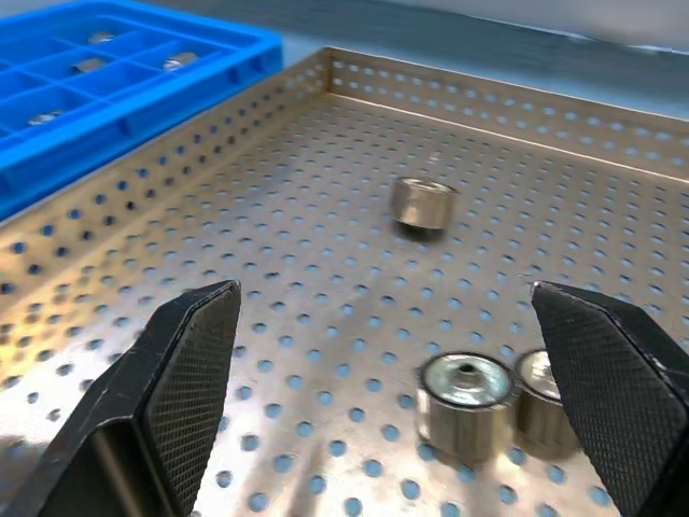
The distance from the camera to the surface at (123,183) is 24 centimeters.
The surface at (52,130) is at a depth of 21 centimeters.
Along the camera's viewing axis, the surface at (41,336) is 19 centimeters out.
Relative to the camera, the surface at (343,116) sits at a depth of 35 centimeters.
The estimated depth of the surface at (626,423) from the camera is 7 centimeters.
